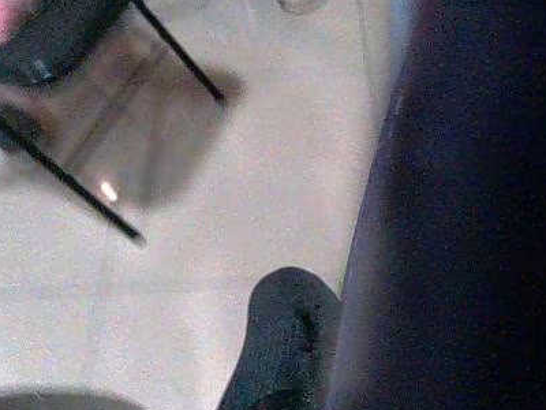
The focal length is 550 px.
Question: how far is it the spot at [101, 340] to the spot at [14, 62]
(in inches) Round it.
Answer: 18 in.

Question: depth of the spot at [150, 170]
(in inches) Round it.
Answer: 45 in.

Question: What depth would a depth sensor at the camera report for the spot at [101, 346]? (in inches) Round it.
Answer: 37 in.

